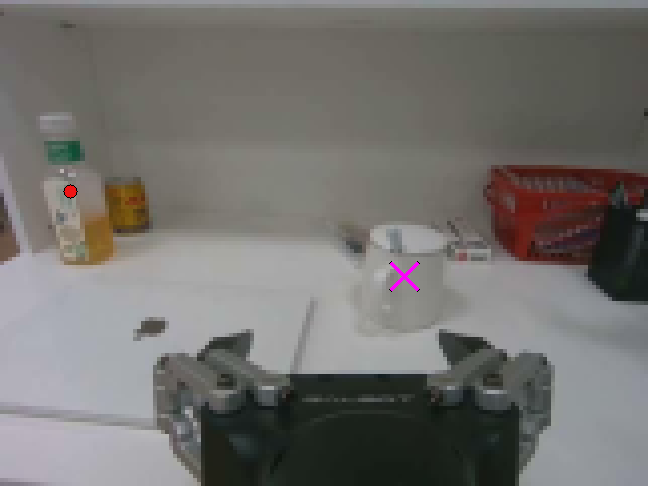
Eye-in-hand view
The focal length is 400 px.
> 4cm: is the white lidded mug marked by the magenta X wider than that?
Yes
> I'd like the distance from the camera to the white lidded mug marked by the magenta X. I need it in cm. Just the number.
41.4
